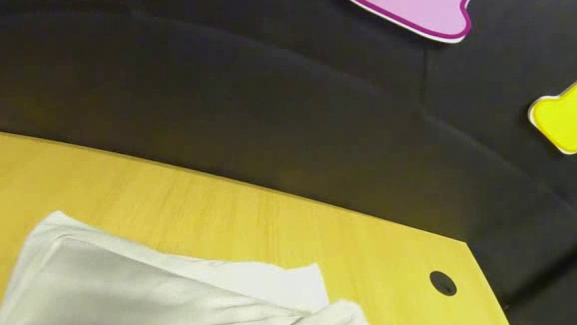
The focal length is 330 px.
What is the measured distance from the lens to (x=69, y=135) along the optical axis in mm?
414

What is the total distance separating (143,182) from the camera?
1.436 feet

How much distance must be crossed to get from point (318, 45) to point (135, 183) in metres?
0.323

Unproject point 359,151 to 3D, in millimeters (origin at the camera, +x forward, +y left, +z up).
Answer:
(423, -95, 19)

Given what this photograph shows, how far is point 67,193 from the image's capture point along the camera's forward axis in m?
0.378

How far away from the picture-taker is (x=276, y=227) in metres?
0.446

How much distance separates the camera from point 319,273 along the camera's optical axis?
1.239 feet

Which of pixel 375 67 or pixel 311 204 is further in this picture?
pixel 311 204

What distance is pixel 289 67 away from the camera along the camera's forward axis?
0.339 metres

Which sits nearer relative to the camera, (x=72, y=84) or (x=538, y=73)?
(x=538, y=73)

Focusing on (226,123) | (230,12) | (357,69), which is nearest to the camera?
(230,12)

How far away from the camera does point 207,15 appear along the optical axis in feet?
0.962

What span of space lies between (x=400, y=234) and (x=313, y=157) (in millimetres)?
236

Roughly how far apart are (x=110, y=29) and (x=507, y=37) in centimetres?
43.1

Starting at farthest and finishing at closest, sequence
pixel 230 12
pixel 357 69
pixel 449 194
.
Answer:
pixel 449 194 > pixel 357 69 > pixel 230 12

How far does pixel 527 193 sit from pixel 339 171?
1.118 ft

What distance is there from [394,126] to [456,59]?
126mm

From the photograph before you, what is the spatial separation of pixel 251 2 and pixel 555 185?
0.561 metres

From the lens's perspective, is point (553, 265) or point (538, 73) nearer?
point (538, 73)

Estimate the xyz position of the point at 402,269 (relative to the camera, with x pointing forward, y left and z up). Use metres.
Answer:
(0.444, -0.178, -0.182)

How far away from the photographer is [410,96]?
352mm

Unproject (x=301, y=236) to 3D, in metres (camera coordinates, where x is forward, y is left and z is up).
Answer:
(0.445, -0.019, -0.119)

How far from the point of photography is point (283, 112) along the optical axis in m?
0.383
